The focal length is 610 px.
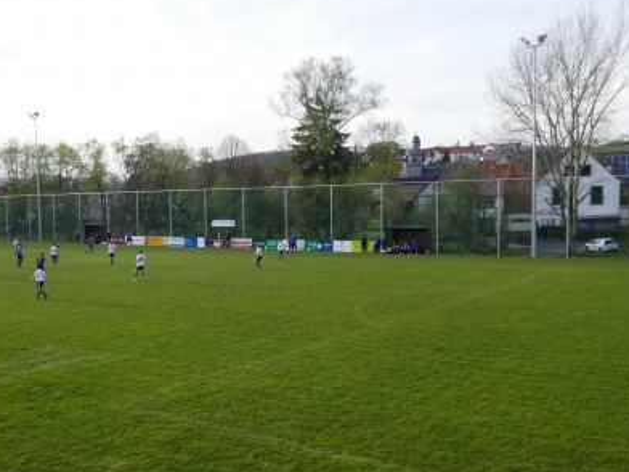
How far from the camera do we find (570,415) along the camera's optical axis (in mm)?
10283

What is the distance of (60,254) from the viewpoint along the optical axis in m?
44.8

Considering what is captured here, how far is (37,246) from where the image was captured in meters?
55.9

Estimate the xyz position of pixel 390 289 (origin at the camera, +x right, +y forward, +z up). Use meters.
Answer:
(3.01, 24.79, -2.15)

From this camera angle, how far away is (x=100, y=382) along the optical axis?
1173cm

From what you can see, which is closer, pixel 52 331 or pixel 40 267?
pixel 52 331

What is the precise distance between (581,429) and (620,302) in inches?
523

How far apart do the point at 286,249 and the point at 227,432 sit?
1496 inches

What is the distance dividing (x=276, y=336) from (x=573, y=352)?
277 inches

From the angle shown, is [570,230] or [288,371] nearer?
[288,371]

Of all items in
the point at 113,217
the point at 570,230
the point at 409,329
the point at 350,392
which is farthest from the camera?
the point at 113,217

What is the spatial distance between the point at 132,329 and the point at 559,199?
35.9 meters

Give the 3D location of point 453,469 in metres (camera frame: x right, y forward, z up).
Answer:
(1.81, 8.17, -3.07)

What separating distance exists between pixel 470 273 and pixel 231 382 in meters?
20.8

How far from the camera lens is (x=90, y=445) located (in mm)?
8742

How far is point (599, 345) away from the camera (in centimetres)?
1505

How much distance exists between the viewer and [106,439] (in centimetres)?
898

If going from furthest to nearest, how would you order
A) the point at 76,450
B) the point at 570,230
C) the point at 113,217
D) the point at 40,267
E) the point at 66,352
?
the point at 113,217 → the point at 570,230 → the point at 40,267 → the point at 66,352 → the point at 76,450

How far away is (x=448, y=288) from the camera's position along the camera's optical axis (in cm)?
2518

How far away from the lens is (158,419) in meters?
9.84

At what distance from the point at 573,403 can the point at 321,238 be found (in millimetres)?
38551

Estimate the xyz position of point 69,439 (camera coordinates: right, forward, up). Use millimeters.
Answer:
(-3722, 8963, -3092)
